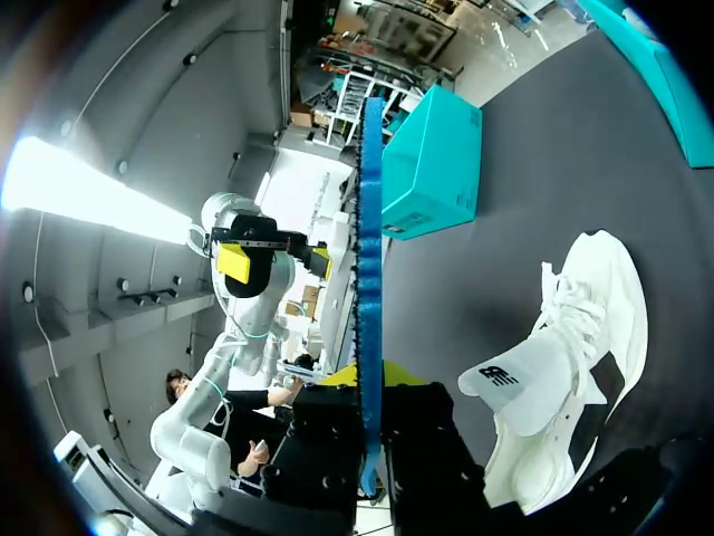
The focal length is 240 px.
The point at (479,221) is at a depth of 394 millimetres.
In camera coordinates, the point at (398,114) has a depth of 3209 millimetres.
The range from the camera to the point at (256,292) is 294 millimetres.
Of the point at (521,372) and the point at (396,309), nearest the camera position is the point at (521,372).
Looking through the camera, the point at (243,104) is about 3085 millimetres away.
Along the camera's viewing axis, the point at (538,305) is 239 millimetres out.
